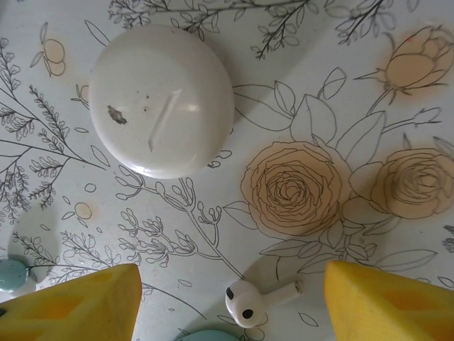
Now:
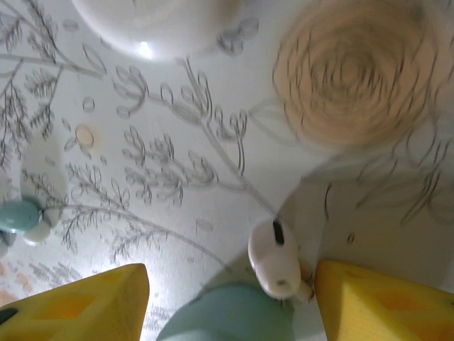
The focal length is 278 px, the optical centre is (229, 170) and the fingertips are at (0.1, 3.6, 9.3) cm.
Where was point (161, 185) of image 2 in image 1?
[150, 253]
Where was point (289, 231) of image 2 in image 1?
[253, 285]
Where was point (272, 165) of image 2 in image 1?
[239, 243]
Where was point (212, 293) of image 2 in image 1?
[190, 335]
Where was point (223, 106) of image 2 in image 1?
[204, 201]
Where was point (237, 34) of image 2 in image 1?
[216, 158]
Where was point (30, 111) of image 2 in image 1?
[32, 186]
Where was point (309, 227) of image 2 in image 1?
[265, 286]
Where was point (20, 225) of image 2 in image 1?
[10, 284]
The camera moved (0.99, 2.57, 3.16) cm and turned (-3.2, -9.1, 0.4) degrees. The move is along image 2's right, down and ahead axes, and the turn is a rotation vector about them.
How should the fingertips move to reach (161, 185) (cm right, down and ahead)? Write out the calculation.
Match in image 1: (150, 253)
Lens distortion: small
Corrected for the turn = (150, 253) rotated by (3.2, 9.1, -0.4) degrees = (197, 234)
Shift in y = 234 - 185 = 49 px
Pixels from centre = 234 - 170 = 64 px
Depth = (focal length × move down - pixels from centre × move ahead) / shift = (278 × 2.57 - 64 × 3.16) / 49 = (714.46 - 202.24) / 49 = 512.22 / 49 = 10.5 cm
Right of the camera = (x - centre x) × depth / focal length = (161 - 229) × 10.5 / 278 = -2.6 cm
Down from the camera = (y - centre y) × depth / focal length = (185 - 170) × 10.5 / 278 = 0.6 cm
Offset = (right, down, depth) - fingertips = (-2.6, 0.6, 10.5) - (0.1, 3.6, 9.3) = (-2.7, -3.0, 1.2) cm
Between the fingers? no
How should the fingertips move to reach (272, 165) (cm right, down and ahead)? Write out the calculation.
Match in image 1: (239, 243)
Lens distortion: small
Corrected for the turn = (239, 243) rotated by (3.2, 9.1, -0.4) degrees = (284, 228)
Shift in y = 228 - 165 = 63 px
Pixels from centre = 228 - 170 = 58 px
Depth = (focal length × move down - pixels from centre × move ahead) / shift = (278 × 2.57 - 58 × 3.16) / 63 = (714.46 - 183.28) / 63 = 531.18 / 63 = 8.4 cm
Right of the camera = (x - centre x) × depth / focal length = (272 - 229) × 8.4 / 278 = 1.3 cm
Down from the camera = (y - centre y) × depth / focal length = (165 - 170) × 8.4 / 278 = -0.2 cm
Offset = (right, down, depth) - fingertips = (1.3, -0.2, 8.4) - (0.1, 3.6, 9.3) = (1.2, -3.8, -0.9) cm
Between the fingers? no
